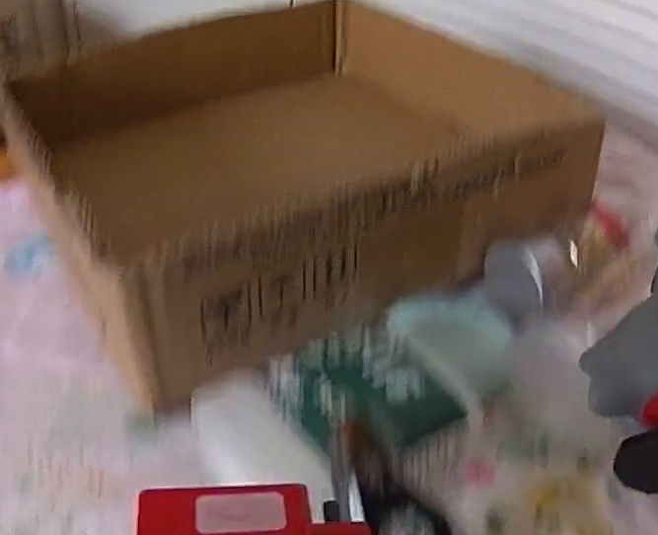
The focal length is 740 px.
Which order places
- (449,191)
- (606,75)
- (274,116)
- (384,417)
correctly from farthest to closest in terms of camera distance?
1. (606,75)
2. (274,116)
3. (449,191)
4. (384,417)

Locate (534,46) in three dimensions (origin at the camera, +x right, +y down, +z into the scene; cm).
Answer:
(19.8, -21.8, 67.5)

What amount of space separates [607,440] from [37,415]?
0.235 metres

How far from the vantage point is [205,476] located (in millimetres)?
261

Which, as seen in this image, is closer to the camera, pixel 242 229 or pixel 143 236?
pixel 242 229

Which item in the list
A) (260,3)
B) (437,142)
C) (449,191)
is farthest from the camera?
(260,3)

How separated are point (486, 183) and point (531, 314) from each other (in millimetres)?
62

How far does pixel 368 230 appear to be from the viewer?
0.955 feet

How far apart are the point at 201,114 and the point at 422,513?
1.115 feet

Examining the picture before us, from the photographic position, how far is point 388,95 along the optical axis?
0.501m

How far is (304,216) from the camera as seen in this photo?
26.9 centimetres

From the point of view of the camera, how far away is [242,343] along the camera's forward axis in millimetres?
284

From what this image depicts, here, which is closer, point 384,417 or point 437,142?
point 384,417

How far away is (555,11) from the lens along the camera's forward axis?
63.9cm

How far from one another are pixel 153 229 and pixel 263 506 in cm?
24.8

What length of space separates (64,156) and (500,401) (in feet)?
0.982

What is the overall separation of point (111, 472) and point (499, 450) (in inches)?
5.91

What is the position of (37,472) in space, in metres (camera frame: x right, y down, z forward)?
(-0.113, 0.077, 0.261)

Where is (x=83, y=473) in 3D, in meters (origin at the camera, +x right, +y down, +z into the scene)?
(-0.094, 0.077, 0.261)

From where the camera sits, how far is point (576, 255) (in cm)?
32.2

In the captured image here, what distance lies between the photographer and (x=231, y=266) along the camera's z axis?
261 mm

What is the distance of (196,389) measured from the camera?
284mm

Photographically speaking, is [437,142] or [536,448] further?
[437,142]
